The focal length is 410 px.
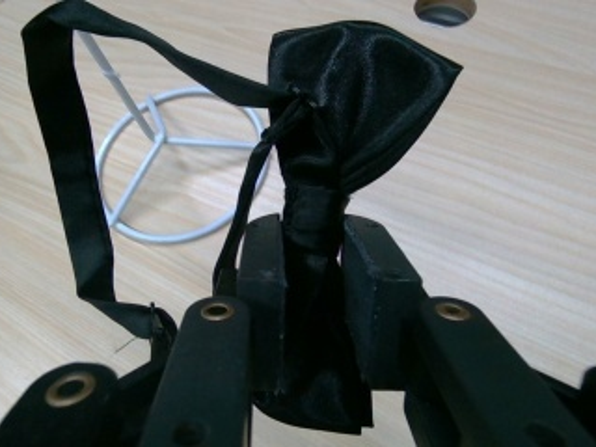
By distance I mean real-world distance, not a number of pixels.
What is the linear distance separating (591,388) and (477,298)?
0.635 ft

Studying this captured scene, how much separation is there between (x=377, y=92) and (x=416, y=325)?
5.1 cm

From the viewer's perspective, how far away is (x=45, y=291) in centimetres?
26.9

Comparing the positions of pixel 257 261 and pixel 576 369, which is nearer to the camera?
pixel 257 261

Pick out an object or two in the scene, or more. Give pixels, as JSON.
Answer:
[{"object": "neck strap", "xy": [62, 157]}, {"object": "black bow tie", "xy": [352, 103]}]

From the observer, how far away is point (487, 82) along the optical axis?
12.07 inches

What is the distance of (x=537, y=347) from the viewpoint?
0.228 meters

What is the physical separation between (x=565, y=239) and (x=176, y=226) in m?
0.248

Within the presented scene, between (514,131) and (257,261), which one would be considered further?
(514,131)

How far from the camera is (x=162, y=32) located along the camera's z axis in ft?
1.206

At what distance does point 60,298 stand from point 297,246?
9.34 inches

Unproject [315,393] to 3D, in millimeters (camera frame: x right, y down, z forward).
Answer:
(4, 38, 91)

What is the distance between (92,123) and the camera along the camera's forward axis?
32.9 cm

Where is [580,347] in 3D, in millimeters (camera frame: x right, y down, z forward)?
(153, 67, 226)

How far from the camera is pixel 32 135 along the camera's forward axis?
33.1cm

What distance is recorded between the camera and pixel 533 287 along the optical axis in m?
0.241

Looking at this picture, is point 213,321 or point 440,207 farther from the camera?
point 440,207

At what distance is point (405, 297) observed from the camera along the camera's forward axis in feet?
0.248
